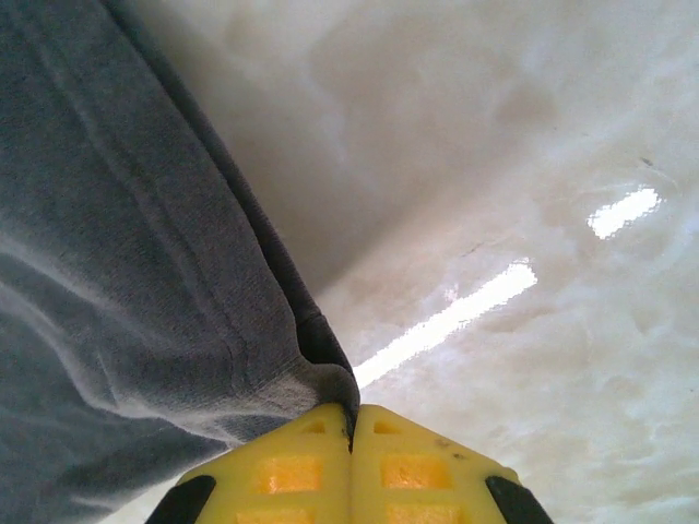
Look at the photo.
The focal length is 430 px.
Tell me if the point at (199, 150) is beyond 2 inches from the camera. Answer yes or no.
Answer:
yes
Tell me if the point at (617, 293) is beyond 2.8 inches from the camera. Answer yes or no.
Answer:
yes
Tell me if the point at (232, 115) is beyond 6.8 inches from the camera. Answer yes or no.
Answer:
no
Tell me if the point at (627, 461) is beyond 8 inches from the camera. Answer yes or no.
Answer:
no
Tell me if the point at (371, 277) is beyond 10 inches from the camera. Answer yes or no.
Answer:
no
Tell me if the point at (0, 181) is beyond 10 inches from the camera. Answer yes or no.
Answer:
no
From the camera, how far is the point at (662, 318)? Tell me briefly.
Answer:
Somewhere near 5.0 inches.
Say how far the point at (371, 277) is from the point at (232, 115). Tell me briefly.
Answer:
Roughly 2.6 inches in a straight line.
